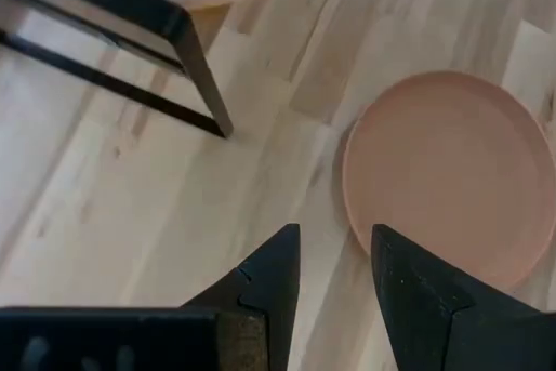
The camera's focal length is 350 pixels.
Sideways and up-down adjustment to point the claw at the black shelf leg @ (194, 74)? Give it in meters. No need to be exact.
0.05 to the left, 0.05 up
Estimate how much forward motion is left before the fingertips come level with the terracotta plate @ (452, 182). Give it in meters. No need to be exact. Digits only.
0.19
How far in the gripper's pointing direction does the black shelf leg @ (194, 74) lie beyond the fingertips? Give it in meters. No need to be exact. Digits only.
0.05
So is the terracotta plate @ (452, 182) left of the fingers, or right of them?
right
